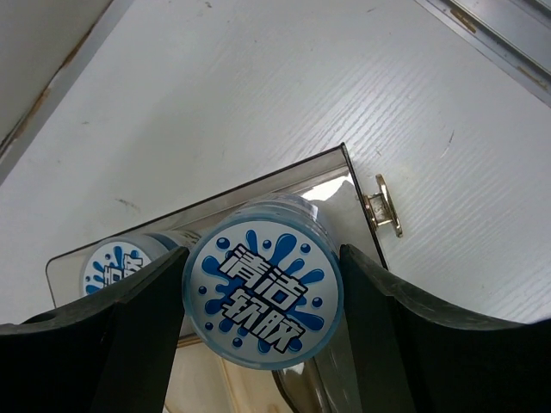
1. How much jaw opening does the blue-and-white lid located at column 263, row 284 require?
Best guess: 0.059 m.
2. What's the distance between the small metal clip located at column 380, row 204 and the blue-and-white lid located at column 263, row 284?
It's about 0.134 m.
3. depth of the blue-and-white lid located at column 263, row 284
It's roughly 0.123 m from the lens.
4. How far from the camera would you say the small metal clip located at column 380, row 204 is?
It's 0.231 m away.
